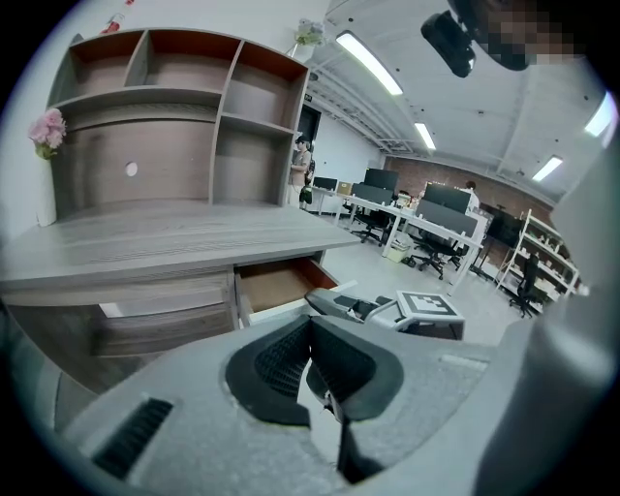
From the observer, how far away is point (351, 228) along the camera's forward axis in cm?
348.5

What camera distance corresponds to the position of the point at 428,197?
1666 millimetres

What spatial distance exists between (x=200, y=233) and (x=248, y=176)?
411mm

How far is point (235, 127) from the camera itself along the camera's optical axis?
15.12 inches

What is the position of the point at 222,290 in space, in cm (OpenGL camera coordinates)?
(-15.7, -8.2, -23.1)

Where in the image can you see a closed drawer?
(166,315)

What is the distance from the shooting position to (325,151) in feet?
11.432

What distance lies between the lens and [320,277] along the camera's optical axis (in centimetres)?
35.0

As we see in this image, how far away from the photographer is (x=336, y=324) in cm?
9.0

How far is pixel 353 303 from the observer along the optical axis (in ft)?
0.519

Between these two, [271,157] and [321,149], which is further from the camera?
[321,149]

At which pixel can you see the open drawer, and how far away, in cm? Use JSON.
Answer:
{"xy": [276, 286], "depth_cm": 33.1}

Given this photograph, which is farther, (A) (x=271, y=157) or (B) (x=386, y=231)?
(B) (x=386, y=231)

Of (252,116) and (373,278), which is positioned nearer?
(252,116)

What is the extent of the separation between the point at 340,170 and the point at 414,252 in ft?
9.681

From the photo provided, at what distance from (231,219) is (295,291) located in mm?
226

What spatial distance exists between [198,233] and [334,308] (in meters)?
0.240

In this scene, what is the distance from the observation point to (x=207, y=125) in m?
0.356

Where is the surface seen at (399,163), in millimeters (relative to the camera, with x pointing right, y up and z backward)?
(3164, 2884, -4340)
